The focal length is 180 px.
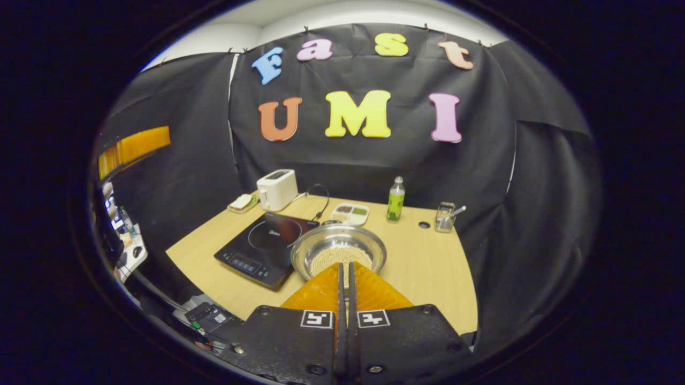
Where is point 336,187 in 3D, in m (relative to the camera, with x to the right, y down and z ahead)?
(-0.042, -0.063, 1.024)

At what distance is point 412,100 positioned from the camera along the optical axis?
28.45 inches

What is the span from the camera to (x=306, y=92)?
0.812 meters

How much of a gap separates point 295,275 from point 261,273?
10.5 cm

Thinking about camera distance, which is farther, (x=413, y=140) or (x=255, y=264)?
(x=413, y=140)

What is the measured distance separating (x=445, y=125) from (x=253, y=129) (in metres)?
1.164

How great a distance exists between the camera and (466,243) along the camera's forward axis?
882 mm

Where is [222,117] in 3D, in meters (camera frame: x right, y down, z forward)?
(-0.817, -0.602, 0.818)

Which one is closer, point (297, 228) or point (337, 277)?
point (337, 277)

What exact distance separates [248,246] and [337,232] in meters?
0.308

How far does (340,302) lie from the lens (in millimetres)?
82

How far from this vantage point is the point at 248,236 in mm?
525

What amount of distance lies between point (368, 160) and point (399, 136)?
22.8 cm

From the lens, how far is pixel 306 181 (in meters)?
1.053

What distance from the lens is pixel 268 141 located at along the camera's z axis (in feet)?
3.254

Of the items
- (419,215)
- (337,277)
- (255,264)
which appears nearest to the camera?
(337,277)

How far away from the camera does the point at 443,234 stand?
59.8 cm

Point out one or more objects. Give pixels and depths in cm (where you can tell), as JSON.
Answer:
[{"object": "black induction cooktop", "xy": [265, 246], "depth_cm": 49.2}, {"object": "white toaster", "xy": [276, 188], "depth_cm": 76.2}, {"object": "spoon", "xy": [459, 210], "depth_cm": 56.4}, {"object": "steel pot", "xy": [338, 251], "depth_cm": 53.7}, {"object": "green bottle", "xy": [395, 199], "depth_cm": 66.4}, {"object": "cable", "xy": [327, 204]}]
